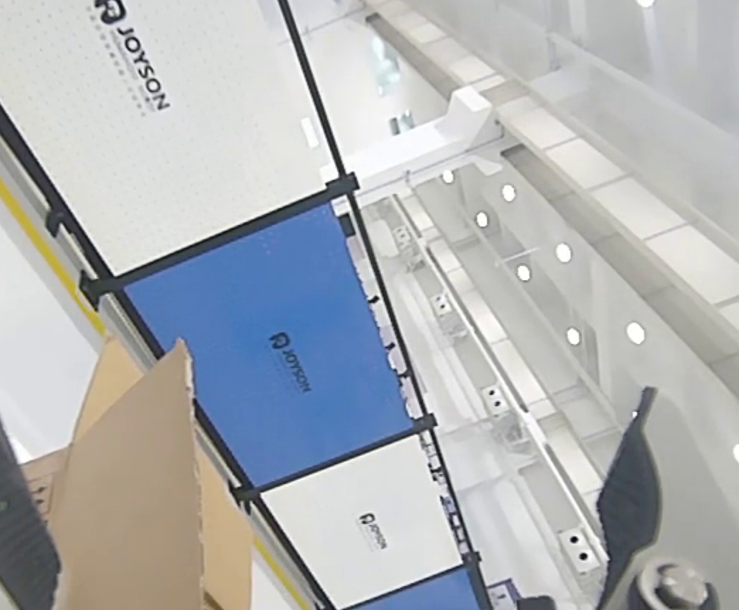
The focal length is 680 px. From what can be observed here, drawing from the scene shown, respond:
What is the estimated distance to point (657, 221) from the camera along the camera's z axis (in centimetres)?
660.9

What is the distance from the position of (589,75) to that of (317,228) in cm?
524.4

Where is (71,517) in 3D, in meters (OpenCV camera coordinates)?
(-0.171, 0.122, 0.365)

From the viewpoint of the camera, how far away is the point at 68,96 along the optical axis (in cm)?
232.8

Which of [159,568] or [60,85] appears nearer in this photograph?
[159,568]

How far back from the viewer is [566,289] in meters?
7.848

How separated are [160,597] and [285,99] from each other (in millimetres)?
2420

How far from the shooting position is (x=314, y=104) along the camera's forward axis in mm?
2577

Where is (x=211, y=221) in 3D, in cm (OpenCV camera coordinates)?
(-63.2, -33.6, 271.2)

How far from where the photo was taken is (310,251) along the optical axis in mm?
2898

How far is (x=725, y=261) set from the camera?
20.385ft

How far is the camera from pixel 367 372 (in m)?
3.357

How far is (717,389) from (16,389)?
586.2 centimetres

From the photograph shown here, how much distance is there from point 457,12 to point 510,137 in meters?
1.894

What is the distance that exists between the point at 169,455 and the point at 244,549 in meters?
0.358

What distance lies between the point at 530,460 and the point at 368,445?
3677mm

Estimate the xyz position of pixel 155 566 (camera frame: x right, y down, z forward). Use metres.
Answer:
(-0.099, 0.121, 0.296)

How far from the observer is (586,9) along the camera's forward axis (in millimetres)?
6820

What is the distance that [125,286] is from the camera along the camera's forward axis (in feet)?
9.130
